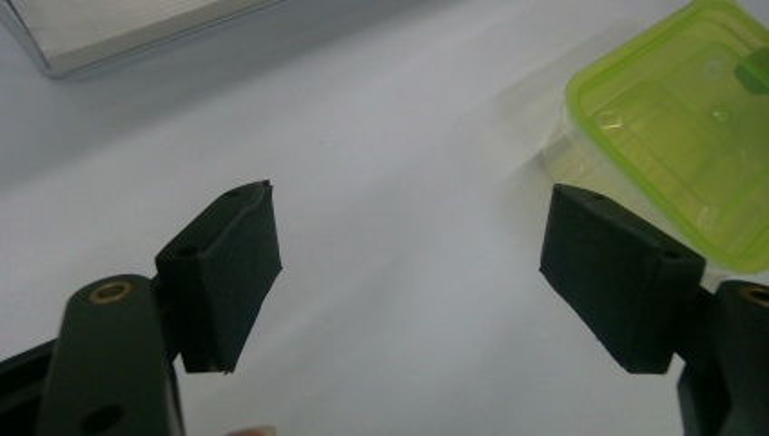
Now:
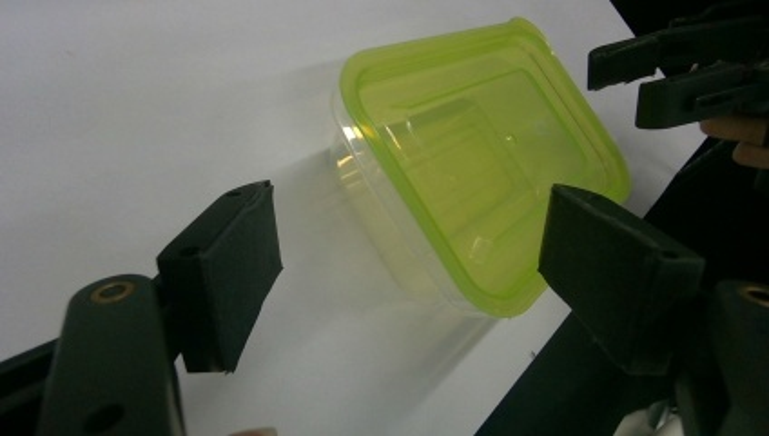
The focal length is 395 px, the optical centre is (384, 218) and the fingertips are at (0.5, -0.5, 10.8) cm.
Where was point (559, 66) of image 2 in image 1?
[756, 25]
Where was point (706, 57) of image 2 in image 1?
out of view
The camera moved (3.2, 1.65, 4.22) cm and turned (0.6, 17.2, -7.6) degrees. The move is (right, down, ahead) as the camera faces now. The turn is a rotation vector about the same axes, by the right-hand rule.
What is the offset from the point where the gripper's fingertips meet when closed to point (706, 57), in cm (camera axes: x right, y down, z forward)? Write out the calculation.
In image 1: out of view, so can't triangulate
Depth by eye ≈ 22.6 cm
Right of the camera ≈ 18.6 cm
Down from the camera ≈ -9.3 cm
From the fingertips = (right, down, depth) - fingertips = (18.6, -9.3, 22.6) - (0.5, -0.5, 10.8) = (18.1, -8.8, 11.8) cm
If I closed now, would that point be between the fingertips? no
